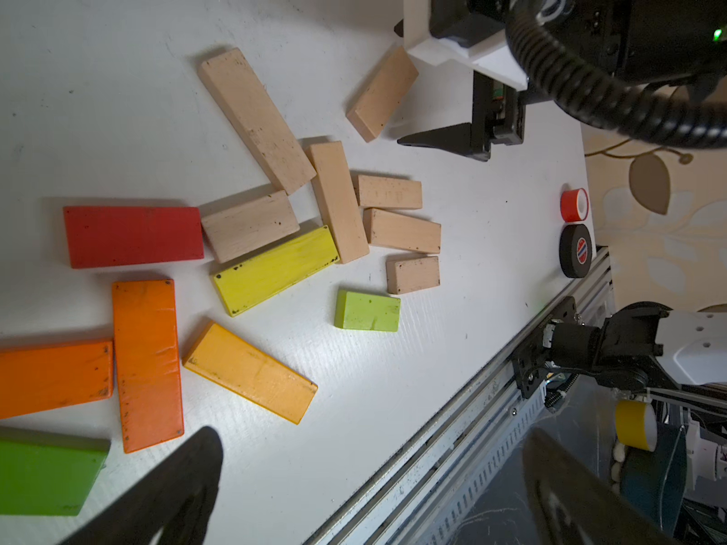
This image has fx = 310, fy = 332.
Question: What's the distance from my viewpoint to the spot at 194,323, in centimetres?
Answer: 19.9 centimetres

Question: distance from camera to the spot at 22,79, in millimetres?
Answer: 156 millimetres

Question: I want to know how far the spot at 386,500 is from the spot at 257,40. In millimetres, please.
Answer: 376 millimetres

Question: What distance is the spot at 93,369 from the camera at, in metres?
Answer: 0.161 metres

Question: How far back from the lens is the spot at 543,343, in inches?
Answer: 17.3 inches

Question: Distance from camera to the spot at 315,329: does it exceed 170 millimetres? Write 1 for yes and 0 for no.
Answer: 1

